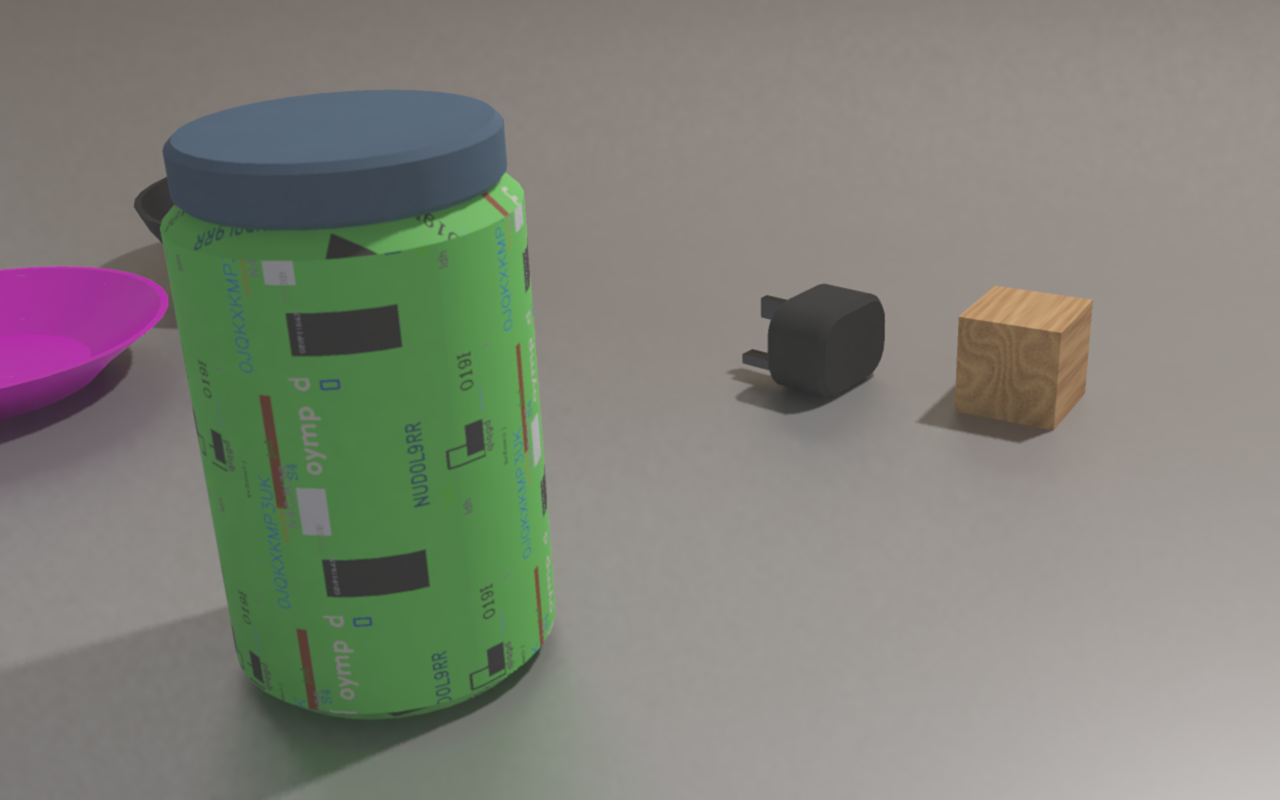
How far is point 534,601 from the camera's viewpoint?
1.248 feet

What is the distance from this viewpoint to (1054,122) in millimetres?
921

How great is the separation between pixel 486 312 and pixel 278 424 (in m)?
0.054

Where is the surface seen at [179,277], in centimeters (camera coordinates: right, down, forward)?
(-10.5, -2.8, 33.5)

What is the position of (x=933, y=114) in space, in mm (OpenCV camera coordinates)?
(190, -185, 955)

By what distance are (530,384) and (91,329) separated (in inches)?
13.05

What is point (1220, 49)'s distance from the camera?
1111mm

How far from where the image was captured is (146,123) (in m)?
1.032

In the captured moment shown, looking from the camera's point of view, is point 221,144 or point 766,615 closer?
point 221,144

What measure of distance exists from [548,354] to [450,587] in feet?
0.814

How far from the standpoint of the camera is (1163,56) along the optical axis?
1.095 metres

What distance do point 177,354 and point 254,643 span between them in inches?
10.80

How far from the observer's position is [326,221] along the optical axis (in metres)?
0.317

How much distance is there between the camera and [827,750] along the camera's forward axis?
13.84 inches

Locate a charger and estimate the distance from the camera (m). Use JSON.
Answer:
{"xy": [821, 339], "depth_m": 0.526}

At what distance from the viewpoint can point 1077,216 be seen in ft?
2.418

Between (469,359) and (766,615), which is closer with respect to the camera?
(469,359)

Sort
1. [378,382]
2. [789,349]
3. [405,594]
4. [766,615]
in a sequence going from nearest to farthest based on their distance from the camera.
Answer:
[378,382]
[405,594]
[766,615]
[789,349]
